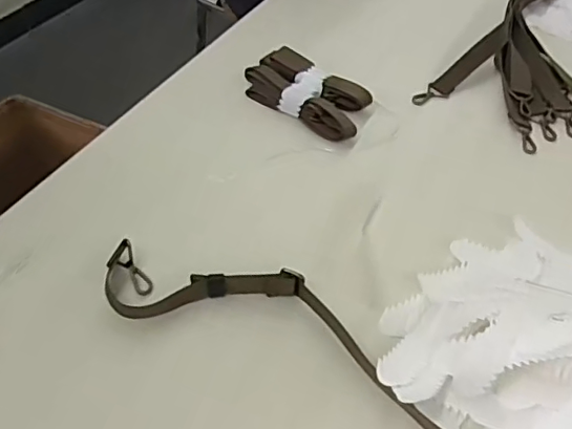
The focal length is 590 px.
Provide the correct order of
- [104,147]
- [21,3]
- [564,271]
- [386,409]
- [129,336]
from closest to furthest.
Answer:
[386,409] → [129,336] → [564,271] → [104,147] → [21,3]

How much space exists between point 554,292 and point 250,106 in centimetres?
49.5

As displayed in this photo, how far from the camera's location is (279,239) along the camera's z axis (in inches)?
30.35

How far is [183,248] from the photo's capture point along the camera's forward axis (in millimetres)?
746

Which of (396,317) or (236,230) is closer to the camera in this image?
(396,317)

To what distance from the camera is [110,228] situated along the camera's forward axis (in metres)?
0.727

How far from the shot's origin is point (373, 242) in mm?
762

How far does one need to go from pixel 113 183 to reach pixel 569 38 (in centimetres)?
86.9

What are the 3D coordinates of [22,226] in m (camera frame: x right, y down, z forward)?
(-0.315, 0.010, 0.747)

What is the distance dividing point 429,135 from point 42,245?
1.818 feet

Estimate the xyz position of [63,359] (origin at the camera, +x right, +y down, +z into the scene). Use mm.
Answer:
(-222, 142, 638)

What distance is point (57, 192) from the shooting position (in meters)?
0.777

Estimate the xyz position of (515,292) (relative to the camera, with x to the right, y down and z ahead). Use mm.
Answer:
(273, 89, 700)

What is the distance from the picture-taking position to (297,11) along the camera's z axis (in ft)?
3.627

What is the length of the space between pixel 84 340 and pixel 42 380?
0.167ft

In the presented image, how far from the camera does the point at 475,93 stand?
3.142ft

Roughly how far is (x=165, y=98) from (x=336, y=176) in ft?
0.938

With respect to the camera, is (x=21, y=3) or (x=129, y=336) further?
(x=21, y=3)

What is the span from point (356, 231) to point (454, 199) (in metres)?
0.147

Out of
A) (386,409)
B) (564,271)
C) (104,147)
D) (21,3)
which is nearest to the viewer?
(386,409)

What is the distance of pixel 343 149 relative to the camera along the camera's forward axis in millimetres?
859

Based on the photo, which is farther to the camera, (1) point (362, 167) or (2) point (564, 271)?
(1) point (362, 167)

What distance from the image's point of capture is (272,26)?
1.050 meters
